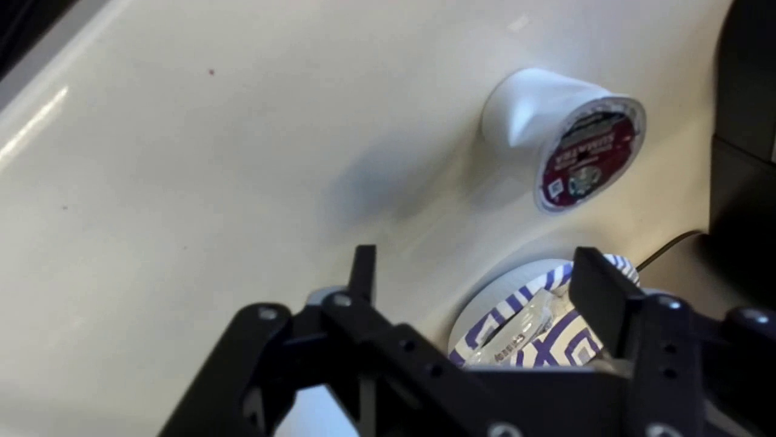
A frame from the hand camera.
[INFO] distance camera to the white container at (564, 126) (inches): 6.2
